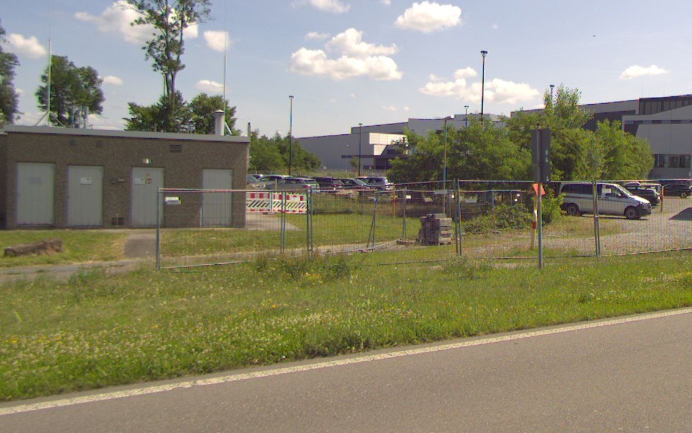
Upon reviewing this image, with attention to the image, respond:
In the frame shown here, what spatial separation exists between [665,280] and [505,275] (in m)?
2.41

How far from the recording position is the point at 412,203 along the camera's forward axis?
32.5m

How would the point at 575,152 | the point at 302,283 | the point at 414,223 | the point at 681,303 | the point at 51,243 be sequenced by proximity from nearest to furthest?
the point at 681,303, the point at 302,283, the point at 51,243, the point at 414,223, the point at 575,152

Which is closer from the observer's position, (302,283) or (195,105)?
(302,283)

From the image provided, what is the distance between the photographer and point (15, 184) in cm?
2193

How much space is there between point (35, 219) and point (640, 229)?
21.4m

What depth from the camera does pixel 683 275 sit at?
8491 mm

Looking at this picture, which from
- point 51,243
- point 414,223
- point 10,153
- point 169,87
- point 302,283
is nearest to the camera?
point 302,283

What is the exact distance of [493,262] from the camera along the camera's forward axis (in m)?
11.6

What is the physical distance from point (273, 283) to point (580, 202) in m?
26.0

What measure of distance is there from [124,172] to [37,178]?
260cm

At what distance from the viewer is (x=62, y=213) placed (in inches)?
882

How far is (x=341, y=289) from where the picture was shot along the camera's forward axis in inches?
335

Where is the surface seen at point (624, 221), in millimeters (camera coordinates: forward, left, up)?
(26081, -12699, -249)

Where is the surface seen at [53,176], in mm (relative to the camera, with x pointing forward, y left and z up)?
(22157, 9736, 1355)

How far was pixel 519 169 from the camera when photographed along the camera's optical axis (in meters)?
31.7

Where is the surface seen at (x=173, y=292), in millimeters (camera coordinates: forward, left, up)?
(8425, 2209, -951)

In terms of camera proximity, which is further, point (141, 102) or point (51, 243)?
point (141, 102)

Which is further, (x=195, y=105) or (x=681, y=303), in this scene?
(x=195, y=105)

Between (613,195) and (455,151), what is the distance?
8.91 metres

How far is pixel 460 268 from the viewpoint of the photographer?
11.2m

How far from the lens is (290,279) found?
1057cm

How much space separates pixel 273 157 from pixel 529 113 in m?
47.7
